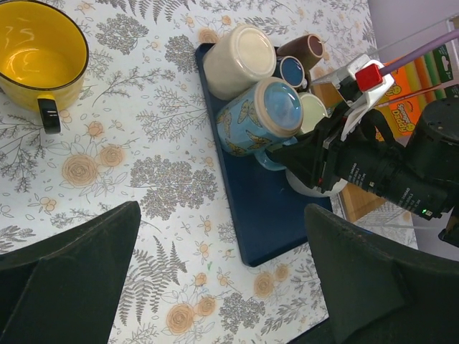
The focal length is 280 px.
**As a shutter curtain closes across the frame starting from the right, which is hidden last, the yellow mug at (45,50) or the white cup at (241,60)?
A) the yellow mug
B) the white cup**
A

**Which direction, right or left, would the white cup need to go to end up on the other side of the yellow mug at (45,50) as seen by the camera?
A) right
B) left**
B

**Suppose a check flags an error unless the speckled mug at (263,117) sits left of the gripper from the camera's view. Would the check pass?
A) no
B) yes**
A

**If someone viewed this photo upside down, would the white cup look lower than the speckled mug at (263,117) to them?
A) yes
B) no**
A

